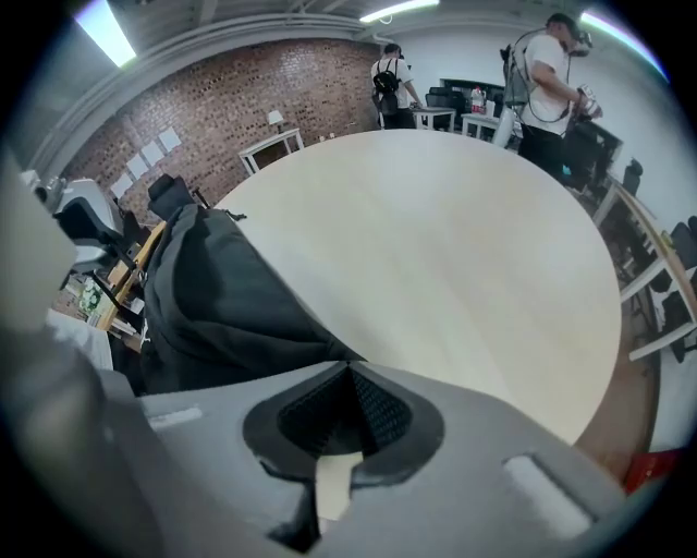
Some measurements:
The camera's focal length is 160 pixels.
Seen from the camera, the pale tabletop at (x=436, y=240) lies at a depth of 19.1 centimeters.
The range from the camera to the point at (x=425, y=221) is 21.3 centimeters.
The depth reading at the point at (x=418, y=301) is 15.4 centimeters.
